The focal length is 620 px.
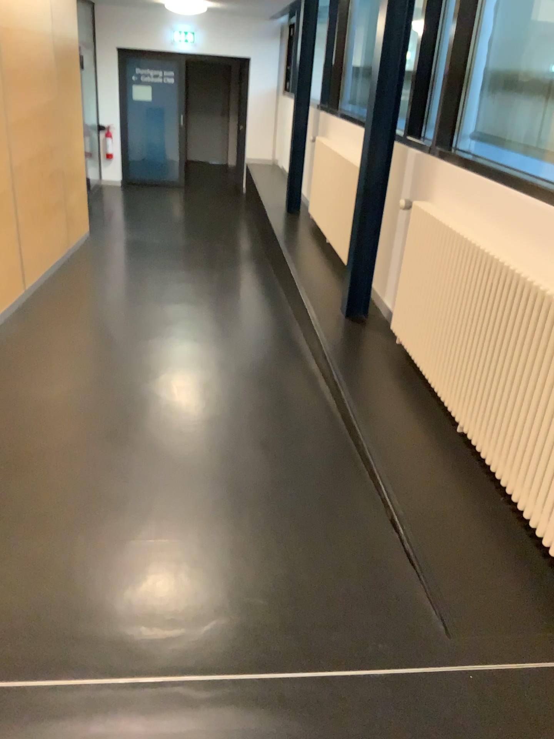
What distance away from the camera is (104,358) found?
12.0 feet

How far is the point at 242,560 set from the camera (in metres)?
2.05

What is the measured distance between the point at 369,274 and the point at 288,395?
112 cm

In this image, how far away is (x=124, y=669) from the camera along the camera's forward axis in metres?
1.61

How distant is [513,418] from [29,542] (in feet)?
5.68

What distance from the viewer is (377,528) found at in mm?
2256

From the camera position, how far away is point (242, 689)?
1.58 metres

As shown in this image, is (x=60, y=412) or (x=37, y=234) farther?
(x=37, y=234)

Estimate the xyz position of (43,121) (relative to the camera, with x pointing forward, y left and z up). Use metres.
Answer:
(4.92, 1.85, 1.91)

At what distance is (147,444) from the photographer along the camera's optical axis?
2738 millimetres

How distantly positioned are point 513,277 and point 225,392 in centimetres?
164

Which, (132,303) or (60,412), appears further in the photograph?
(132,303)

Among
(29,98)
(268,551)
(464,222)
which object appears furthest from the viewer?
(29,98)

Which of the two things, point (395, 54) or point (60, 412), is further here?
point (395, 54)

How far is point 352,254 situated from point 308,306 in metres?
0.53

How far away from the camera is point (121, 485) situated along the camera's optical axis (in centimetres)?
243

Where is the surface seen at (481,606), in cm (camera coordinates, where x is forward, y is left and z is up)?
(189, -63, -75)

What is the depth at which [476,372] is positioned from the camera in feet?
8.30

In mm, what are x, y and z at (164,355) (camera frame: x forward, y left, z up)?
(3775, 681, 39)

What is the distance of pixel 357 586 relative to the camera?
1.96 meters

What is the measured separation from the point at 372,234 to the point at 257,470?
1.95m

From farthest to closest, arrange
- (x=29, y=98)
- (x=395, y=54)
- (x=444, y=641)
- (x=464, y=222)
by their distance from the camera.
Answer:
1. (x=29, y=98)
2. (x=395, y=54)
3. (x=464, y=222)
4. (x=444, y=641)

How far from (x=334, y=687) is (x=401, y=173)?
3.12 meters
